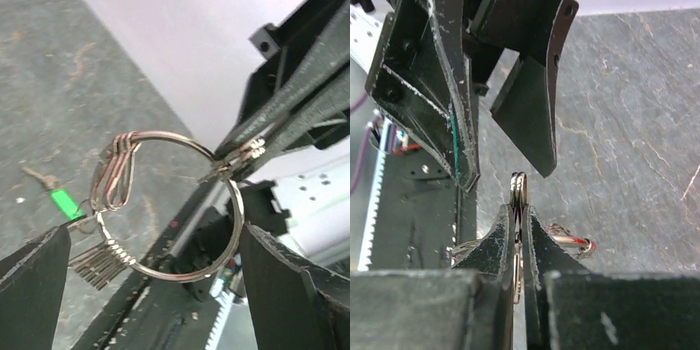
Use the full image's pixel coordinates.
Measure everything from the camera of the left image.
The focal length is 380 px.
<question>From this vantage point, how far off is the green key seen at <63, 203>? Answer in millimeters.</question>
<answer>452 millimeters</answer>
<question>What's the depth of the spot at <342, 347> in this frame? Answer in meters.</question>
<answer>0.068 meters</answer>
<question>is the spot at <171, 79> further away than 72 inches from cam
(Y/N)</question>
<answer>N</answer>
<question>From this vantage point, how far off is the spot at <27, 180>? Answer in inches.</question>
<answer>17.1 inches</answer>
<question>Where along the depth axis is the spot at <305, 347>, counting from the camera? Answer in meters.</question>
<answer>0.083 meters</answer>
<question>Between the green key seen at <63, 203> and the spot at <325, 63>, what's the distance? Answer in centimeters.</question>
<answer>36.0 centimeters</answer>
